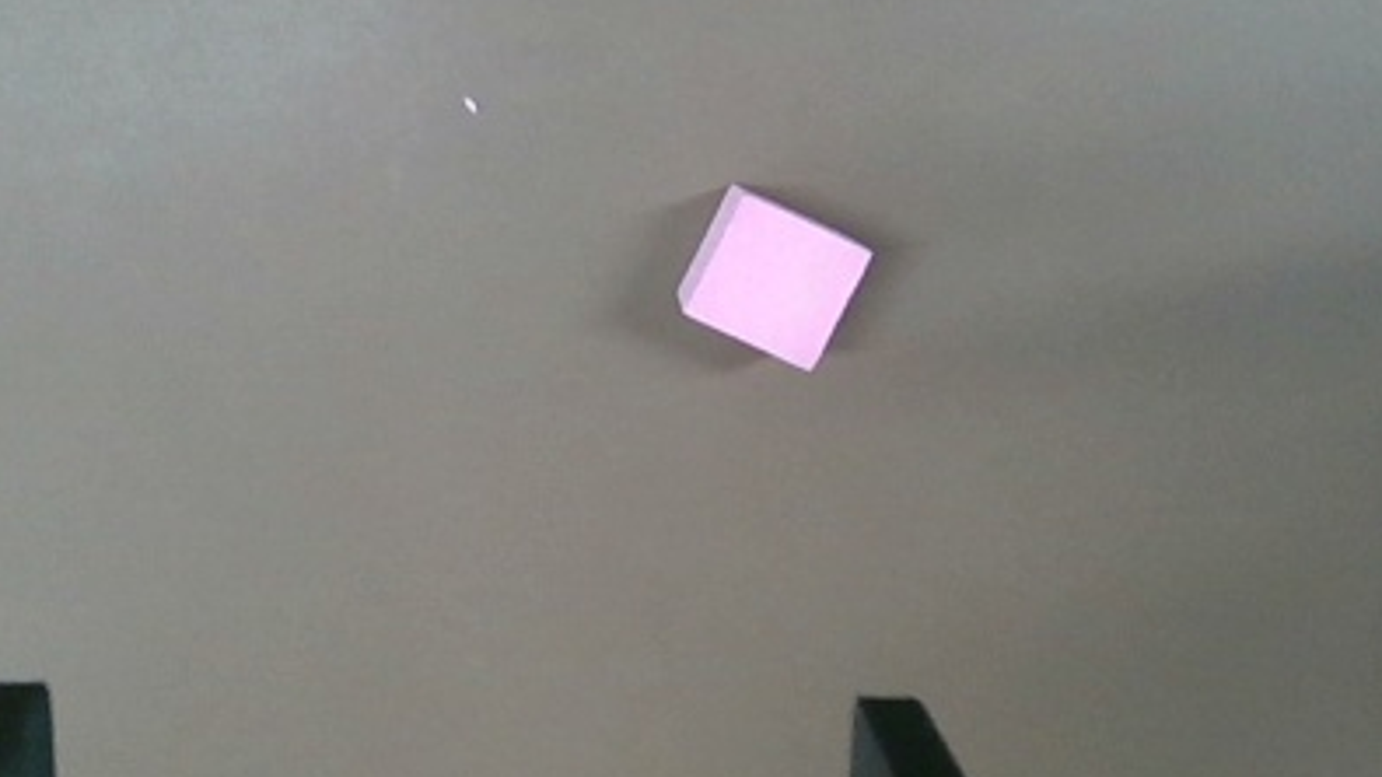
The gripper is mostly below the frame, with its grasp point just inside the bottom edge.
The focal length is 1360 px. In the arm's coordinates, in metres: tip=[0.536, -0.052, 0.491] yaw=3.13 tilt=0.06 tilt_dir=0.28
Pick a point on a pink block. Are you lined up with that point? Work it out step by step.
Pink block: at (774, 274)
Spot straight below the gripper: (578, 273)
Gap right in the picture ≈ 0.087 m
Gap up in the picture ≈ 0.006 m
Picture right, in the arm's axes = (cos(yaw), sin(yaw)) = (cos(3.13), sin(3.13)) = (-1.000, 0.012)
Picture up, in the arm's axes = (-sin(yaw), cos(yaw)) = (-0.012, -1.000)
Move = gap right · picture right + gap up · picture up = 0.087 · (-1.000, 0.012) + 0.006 · (-0.012, -1.000) = (-0.087, -0.005) m
Target = tip + move = (0.536, -0.052) + (-0.087, -0.005) = (0.449, -0.057) m
Length of the move = √((-0.087)² + (-0.005)²) = 0.087 m
Lined up (within 0.02 m)? 0.087 ≥ 0.02, so no
